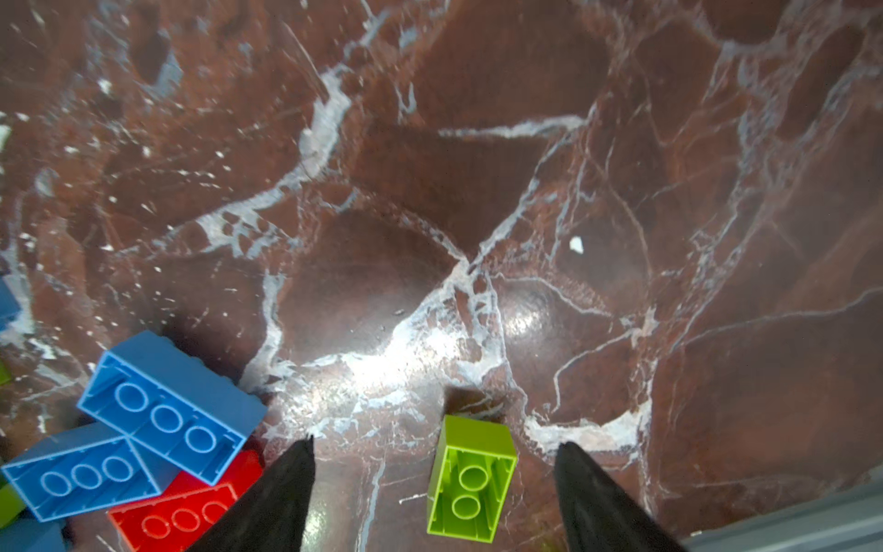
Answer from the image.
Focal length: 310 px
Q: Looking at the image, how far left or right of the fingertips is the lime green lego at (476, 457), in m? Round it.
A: The side offset from the fingertips to the lime green lego at (476, 457) works out to 0.02 m right.
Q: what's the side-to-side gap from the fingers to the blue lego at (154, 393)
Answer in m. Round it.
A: The lateral move that lines the hand up with the blue lego at (154, 393) is 0.12 m left.
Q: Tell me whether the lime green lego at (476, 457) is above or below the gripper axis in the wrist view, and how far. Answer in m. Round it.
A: In the gripper's frame, the lime green lego at (476, 457) sits relative to its pointing line, up or down, at 0.05 m down.
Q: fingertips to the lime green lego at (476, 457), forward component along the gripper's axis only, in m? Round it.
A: In the pointing direction, the distance still to close between the jaws and the lime green lego at (476, 457) is 0.03 m.
